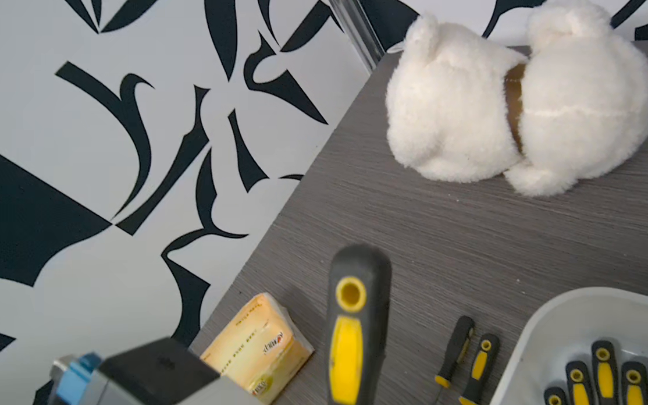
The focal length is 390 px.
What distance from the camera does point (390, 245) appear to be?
45.8cm

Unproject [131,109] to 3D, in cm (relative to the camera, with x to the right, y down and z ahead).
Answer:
(-23.4, -10.3, 55.9)

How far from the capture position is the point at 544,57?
0.313 meters

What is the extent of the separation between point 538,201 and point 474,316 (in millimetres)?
129

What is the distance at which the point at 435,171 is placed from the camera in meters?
0.428

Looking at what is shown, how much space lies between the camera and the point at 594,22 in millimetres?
292

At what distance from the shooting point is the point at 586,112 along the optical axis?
0.943ft

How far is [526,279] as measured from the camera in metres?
0.331

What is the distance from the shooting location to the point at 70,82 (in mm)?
521

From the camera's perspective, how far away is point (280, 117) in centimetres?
67.9

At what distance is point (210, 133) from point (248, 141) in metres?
0.059

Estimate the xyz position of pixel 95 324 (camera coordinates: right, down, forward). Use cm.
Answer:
(-30.3, 16.0, 57.3)

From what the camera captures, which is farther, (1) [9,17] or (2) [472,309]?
(1) [9,17]

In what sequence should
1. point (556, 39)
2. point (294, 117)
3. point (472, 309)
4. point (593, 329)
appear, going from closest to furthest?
point (593, 329), point (556, 39), point (472, 309), point (294, 117)

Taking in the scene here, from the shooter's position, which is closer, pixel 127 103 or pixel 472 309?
pixel 472 309

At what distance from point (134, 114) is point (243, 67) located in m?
0.162

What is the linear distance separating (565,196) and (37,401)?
2.235ft

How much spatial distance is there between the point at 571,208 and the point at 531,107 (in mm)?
104

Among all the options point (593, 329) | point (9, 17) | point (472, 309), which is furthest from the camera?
point (9, 17)

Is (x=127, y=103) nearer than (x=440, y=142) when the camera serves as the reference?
No

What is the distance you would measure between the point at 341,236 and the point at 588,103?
0.318 m

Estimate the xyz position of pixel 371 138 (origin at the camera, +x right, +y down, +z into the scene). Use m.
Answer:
(0.076, -0.087, 0.605)

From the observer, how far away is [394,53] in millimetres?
698
